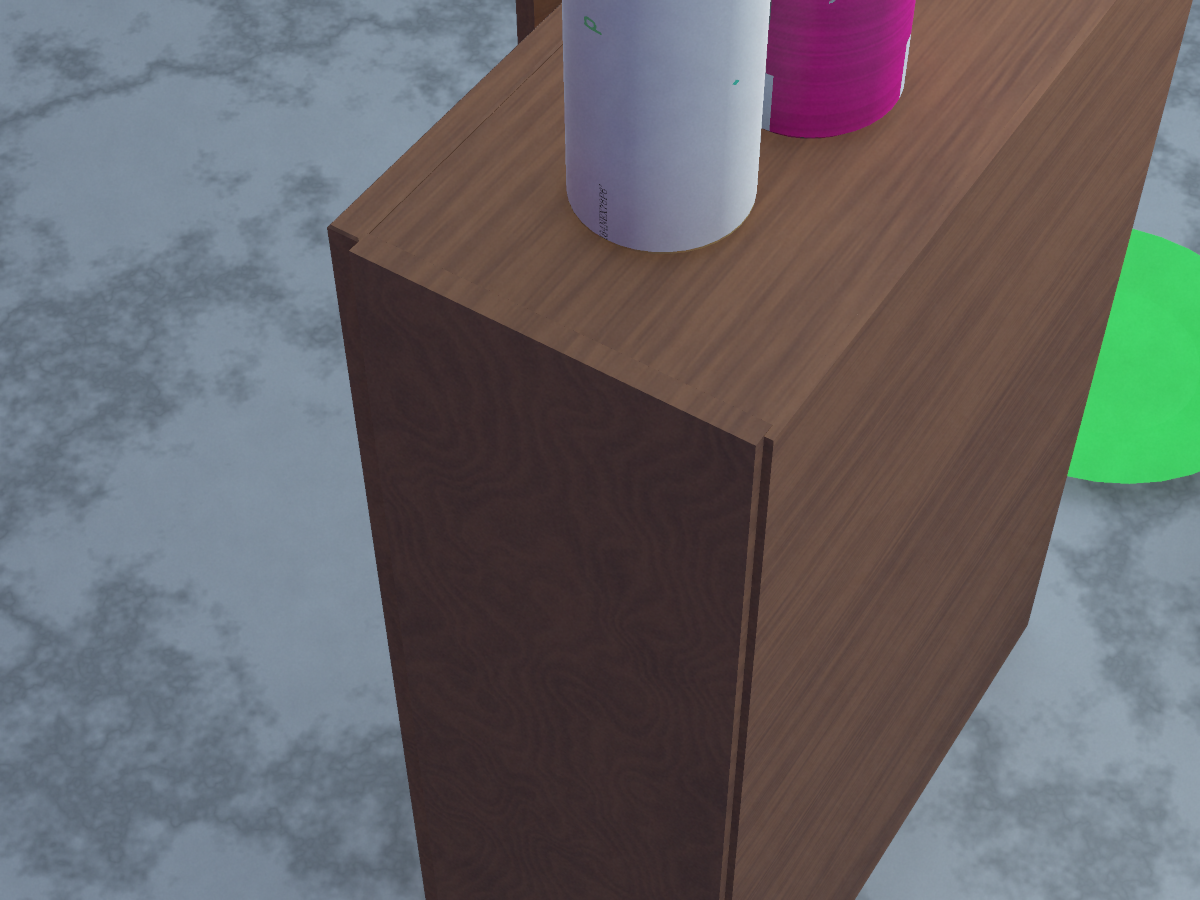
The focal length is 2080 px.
Camera-to-spot at pixel (285, 404) range, in centimetres?

140.0 cm.

Of the two, the spot at pixel (609, 219) and the spot at pixel (942, 760), which is closest to the camera?

The spot at pixel (609, 219).

Need to know the nearer one: the spot at pixel (407, 817) or the spot at pixel (1068, 94).

The spot at pixel (1068, 94).

